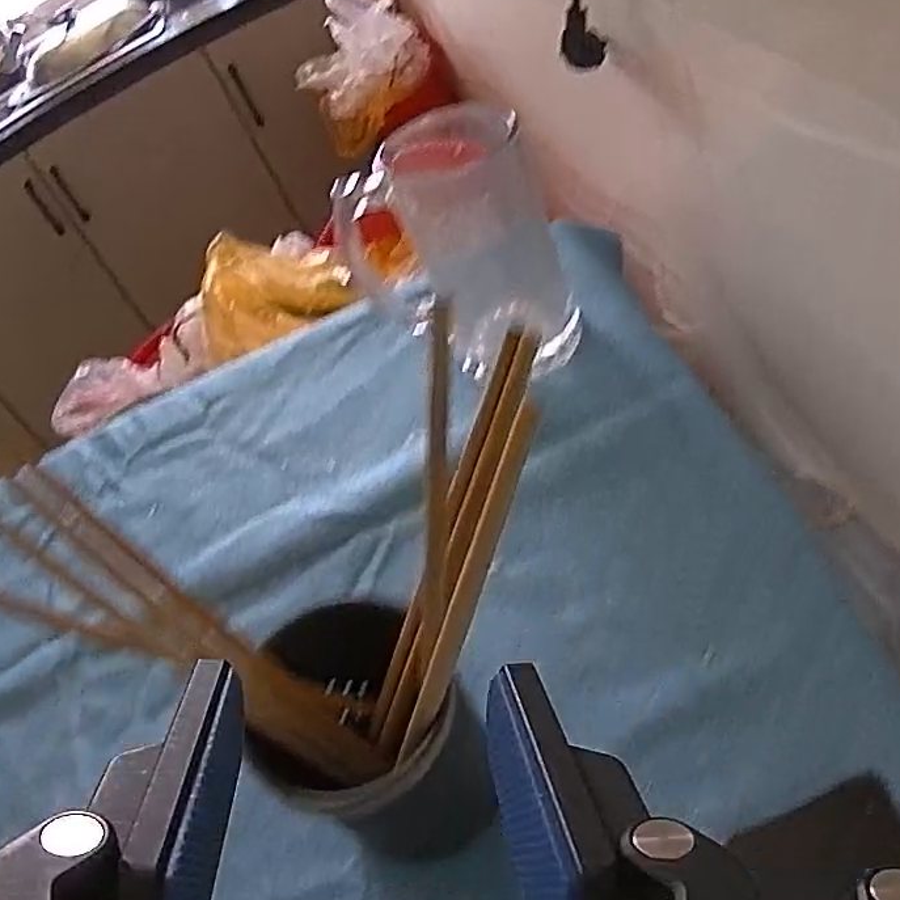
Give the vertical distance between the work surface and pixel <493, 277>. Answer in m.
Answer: 0.07
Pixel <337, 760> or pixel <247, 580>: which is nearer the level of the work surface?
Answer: pixel <247, 580>
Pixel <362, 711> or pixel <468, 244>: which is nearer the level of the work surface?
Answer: pixel <362, 711>
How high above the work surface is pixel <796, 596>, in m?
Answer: 0.00
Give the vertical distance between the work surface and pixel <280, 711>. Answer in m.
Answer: 0.10
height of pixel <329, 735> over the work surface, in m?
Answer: 0.08
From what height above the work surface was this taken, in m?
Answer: 0.33
